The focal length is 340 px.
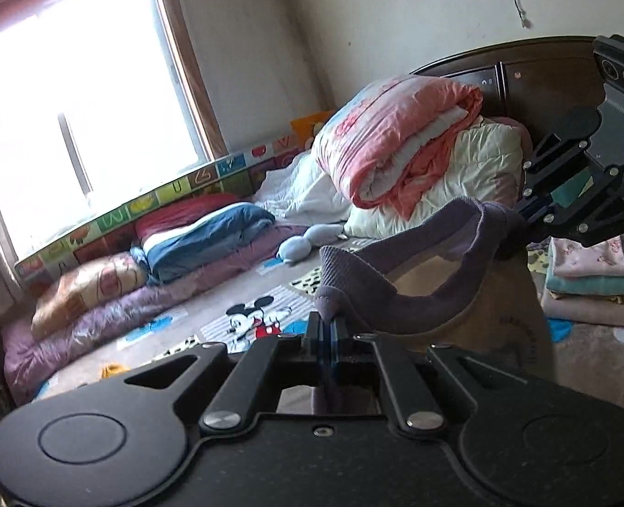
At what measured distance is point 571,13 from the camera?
678 millimetres

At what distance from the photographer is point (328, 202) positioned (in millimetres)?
1436

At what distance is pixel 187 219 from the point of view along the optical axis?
58.91 inches

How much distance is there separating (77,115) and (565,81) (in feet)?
7.03

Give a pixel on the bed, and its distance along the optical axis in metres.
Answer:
(175,325), 1.064 metres

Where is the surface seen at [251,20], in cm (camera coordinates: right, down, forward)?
(-37.2, -135.9, 165.8)

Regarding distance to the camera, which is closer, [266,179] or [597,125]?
[597,125]

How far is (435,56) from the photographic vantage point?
1256mm

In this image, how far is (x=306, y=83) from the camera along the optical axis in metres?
1.92

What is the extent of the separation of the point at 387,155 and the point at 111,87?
1.48 metres

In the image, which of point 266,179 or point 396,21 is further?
point 266,179

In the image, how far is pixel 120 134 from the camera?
152.7 cm

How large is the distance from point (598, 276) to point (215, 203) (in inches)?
61.28

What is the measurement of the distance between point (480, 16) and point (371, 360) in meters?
1.45

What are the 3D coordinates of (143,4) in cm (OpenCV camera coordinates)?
(-96.9, -138.2, 138.2)

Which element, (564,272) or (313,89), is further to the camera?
(313,89)

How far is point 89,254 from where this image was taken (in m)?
1.42

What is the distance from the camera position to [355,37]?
1545mm
